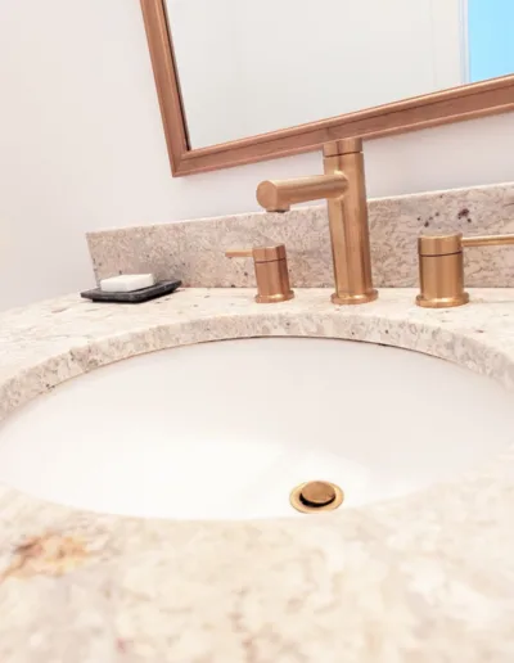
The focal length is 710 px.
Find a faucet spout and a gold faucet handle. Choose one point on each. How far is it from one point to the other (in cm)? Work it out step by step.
Faucet spout: at (338, 212), depth ≈ 78.7 cm
Gold faucet handle: at (267, 271), depth ≈ 86.0 cm
Offset across the image ≈ 9.7 cm
Depth offset = 86.0 − 78.7 = 7.3 cm
Distance = √(offset across the image² + depth offset²) = √(9.7² + 7.3²) = 12.1 cm
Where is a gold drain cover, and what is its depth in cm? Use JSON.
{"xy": [316, 496], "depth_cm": 72.0}
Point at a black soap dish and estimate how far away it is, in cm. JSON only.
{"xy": [134, 294], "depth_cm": 95.4}
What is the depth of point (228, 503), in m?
0.74
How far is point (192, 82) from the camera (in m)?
0.99
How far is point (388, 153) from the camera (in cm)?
83.8
